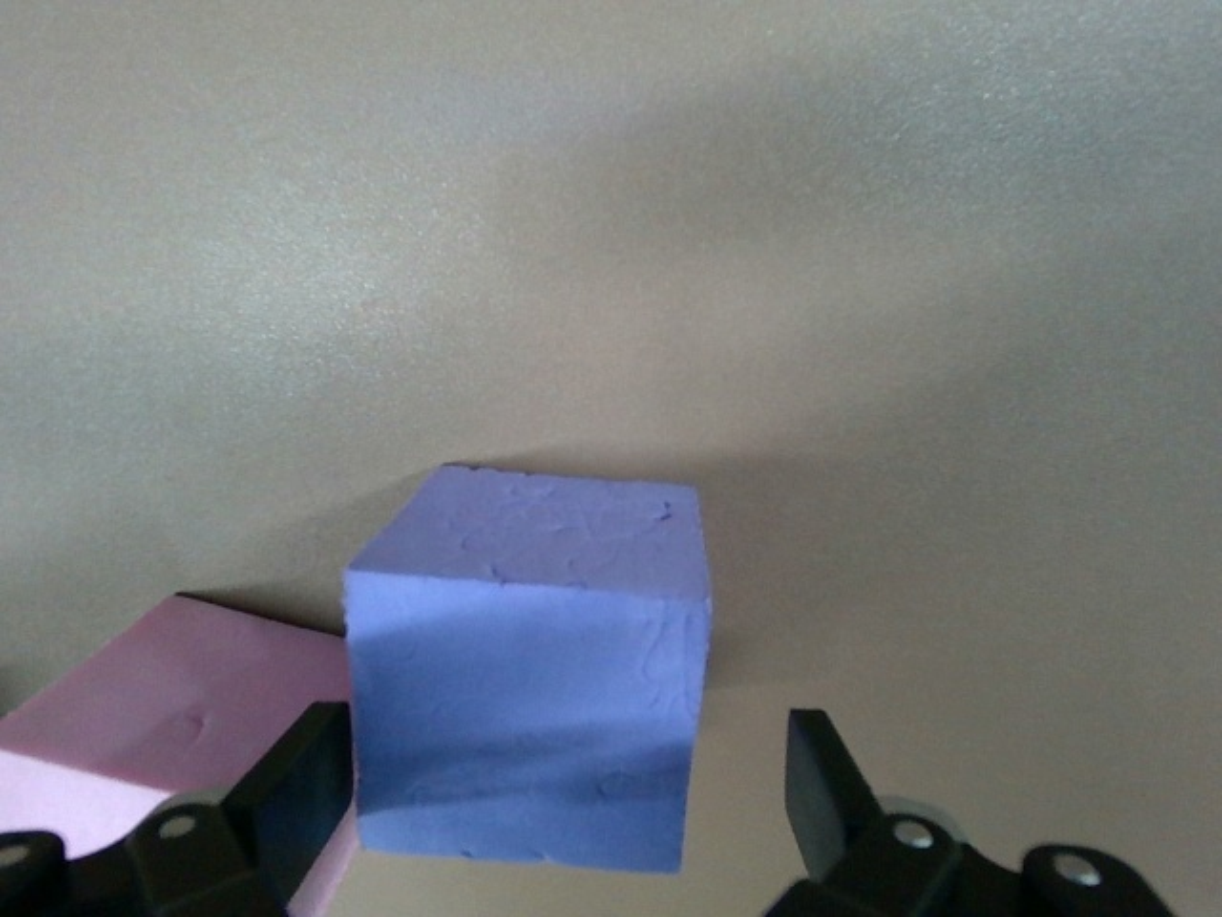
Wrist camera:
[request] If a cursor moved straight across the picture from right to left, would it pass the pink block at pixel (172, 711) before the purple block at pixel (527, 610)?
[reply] No
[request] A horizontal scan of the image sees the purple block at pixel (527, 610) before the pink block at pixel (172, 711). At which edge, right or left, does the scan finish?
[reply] Left
